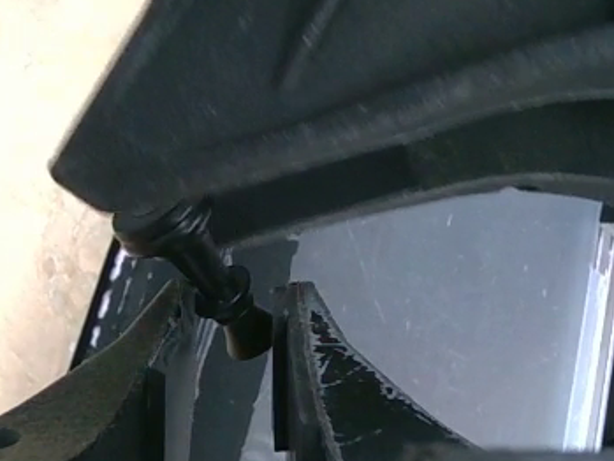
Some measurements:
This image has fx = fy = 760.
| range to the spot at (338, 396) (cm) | 9 |
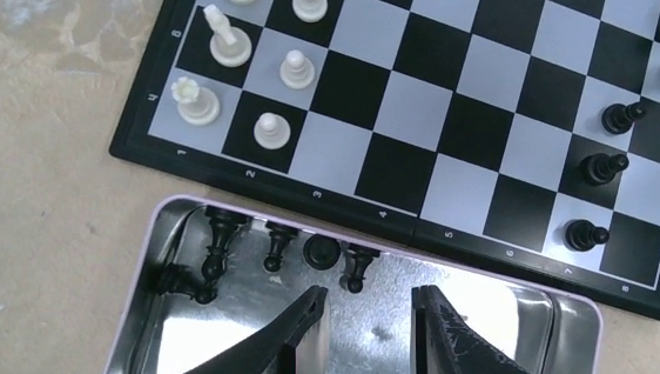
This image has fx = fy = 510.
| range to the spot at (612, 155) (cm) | 24 |
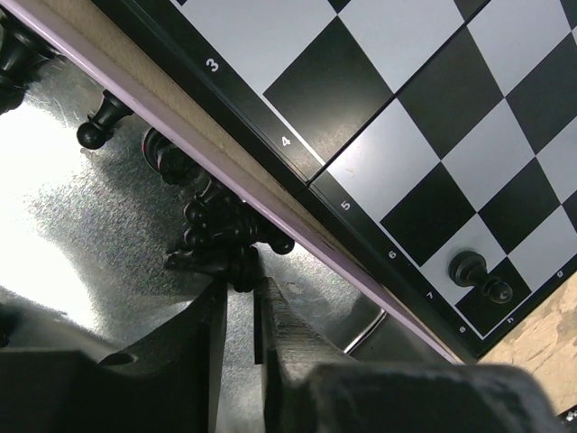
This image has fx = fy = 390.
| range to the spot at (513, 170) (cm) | 16 |
